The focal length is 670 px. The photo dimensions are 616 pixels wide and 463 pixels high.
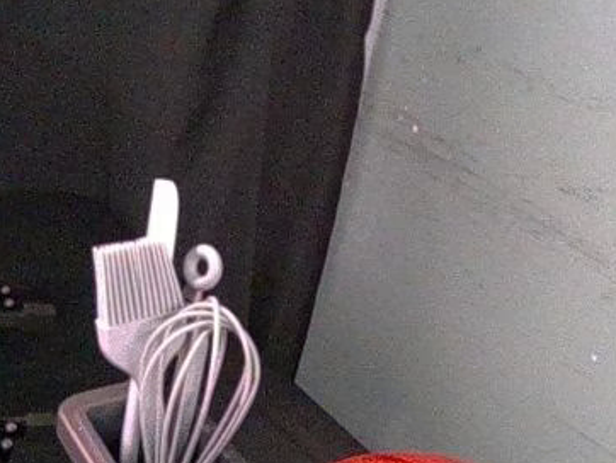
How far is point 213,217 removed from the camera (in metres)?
0.939

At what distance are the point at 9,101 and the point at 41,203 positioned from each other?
123 mm

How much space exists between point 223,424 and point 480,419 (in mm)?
619

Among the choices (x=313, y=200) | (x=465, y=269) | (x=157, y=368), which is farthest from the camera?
(x=313, y=200)

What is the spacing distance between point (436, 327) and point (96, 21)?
0.540m

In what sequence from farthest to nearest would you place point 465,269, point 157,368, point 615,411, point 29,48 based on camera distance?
point 465,269 > point 29,48 > point 615,411 > point 157,368

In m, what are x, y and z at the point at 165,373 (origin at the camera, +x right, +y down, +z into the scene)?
(-0.060, 0.060, 0.284)

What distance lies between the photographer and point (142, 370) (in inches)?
10.27

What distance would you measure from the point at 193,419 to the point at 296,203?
0.638 meters

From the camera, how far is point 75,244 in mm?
754

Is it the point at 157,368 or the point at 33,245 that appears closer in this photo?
the point at 157,368

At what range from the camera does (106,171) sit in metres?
0.863

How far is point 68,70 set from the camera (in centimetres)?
77.3

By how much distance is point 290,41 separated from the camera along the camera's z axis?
33.67 inches

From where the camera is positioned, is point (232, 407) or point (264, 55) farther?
point (264, 55)

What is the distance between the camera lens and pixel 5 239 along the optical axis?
28.90 inches

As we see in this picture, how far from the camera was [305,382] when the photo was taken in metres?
1.057

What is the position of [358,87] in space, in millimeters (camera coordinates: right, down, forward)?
(66, -186, 879)

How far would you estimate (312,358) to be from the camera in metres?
1.039

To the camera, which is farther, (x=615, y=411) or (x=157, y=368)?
(x=615, y=411)

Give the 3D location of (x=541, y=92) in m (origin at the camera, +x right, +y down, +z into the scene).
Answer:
(0.252, -0.149, 0.715)

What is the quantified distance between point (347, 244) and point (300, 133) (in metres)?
0.172

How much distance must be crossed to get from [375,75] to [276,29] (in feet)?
0.460
